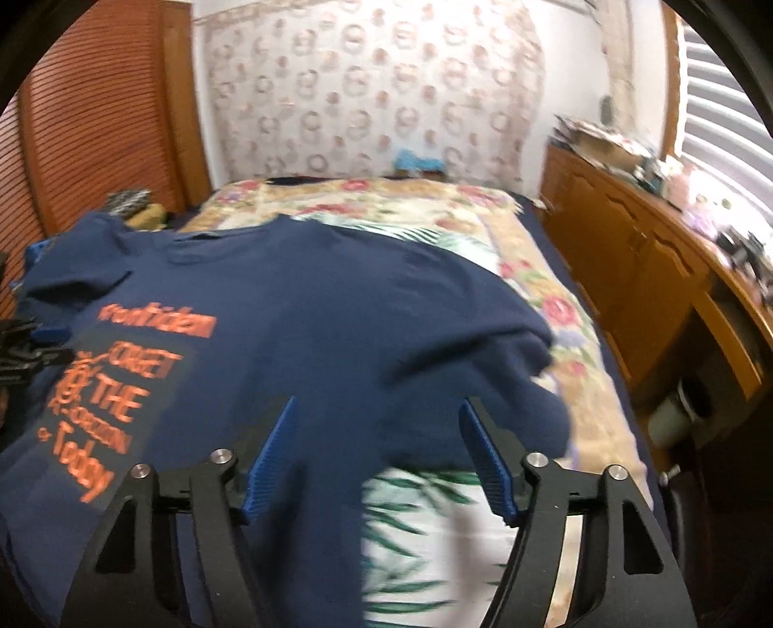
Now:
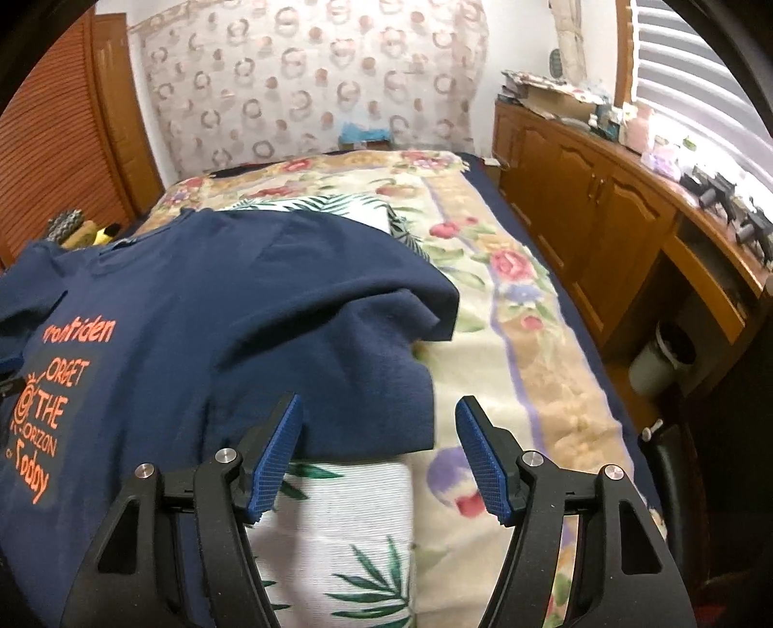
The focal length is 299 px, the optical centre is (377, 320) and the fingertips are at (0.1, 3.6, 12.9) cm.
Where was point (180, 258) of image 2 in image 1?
[293, 265]
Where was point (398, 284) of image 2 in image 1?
[525, 327]
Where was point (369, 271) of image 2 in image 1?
[499, 313]
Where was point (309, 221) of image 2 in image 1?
[434, 256]
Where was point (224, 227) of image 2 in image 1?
[338, 244]
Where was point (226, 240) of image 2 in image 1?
[344, 257]
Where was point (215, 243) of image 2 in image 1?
[330, 257]
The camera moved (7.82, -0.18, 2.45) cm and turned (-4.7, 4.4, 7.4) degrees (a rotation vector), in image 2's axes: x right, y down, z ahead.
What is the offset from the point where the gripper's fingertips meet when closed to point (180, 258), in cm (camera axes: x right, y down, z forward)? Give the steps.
In image 1: (293, 265)
Lens distortion: too large to triangulate
Estimated depth ≈ 22.8 cm
Right of the camera ≈ -18.2 cm
Down from the camera ≈ -5.7 cm
From the fingertips = (right, down, depth) − fingertips = (-18.2, -5.7, 22.8) − (0.1, 3.6, 12.9) = (-18.3, -9.3, 9.9) cm
Between the fingers? no
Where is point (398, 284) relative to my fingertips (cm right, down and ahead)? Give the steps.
In image 1: (525, 327)
Lens distortion: too large to triangulate
Estimated depth ≈ 17.6 cm
Right of the camera = (x − centre x) × depth ÷ focal length = (398 − 377) × 17.6 ÷ 299 = 1.2 cm
Down from the camera = (y − centre y) × depth ÷ focal length = (284 − 320) × 17.6 ÷ 299 = -2.1 cm
From the fingertips = (right, down, depth) − fingertips = (1.2, -2.1, 17.6) − (0.1, 3.6, 12.9) = (1.1, -5.7, 4.7) cm
Between the fingers? no
